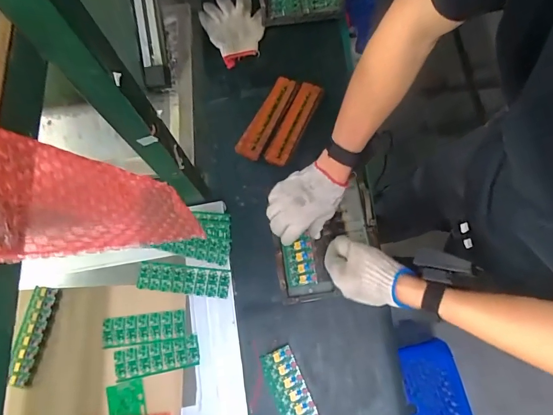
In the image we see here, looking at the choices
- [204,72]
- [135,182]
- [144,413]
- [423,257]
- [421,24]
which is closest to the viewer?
[135,182]

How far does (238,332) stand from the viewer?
616 millimetres

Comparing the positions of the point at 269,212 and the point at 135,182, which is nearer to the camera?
the point at 135,182

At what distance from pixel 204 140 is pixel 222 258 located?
25.5 cm

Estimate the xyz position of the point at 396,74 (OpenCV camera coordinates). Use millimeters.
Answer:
(145, -162, 453)

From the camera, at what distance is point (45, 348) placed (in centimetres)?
62.1

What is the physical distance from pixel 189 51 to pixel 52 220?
25.08 inches

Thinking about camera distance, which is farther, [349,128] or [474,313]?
[349,128]

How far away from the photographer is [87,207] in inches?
11.60

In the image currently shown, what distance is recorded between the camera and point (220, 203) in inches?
26.52

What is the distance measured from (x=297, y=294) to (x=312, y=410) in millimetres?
177

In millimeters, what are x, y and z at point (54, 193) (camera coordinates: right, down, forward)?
(-159, -10, 267)

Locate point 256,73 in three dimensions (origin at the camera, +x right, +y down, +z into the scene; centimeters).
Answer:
(-4.4, -28.6, 79.6)

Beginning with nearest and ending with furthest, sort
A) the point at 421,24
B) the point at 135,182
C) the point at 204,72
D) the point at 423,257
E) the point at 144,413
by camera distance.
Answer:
the point at 135,182 → the point at 421,24 → the point at 423,257 → the point at 144,413 → the point at 204,72

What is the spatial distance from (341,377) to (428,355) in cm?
37.1

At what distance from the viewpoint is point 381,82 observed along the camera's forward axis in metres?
0.461

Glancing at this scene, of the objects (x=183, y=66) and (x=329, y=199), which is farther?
(x=183, y=66)

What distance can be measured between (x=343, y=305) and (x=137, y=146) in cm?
40.6

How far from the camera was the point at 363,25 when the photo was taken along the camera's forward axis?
104.2 cm

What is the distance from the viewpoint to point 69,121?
0.781m

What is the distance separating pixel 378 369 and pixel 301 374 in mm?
126

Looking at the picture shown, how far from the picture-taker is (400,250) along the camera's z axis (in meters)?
1.182

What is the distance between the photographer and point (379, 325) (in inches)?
24.37
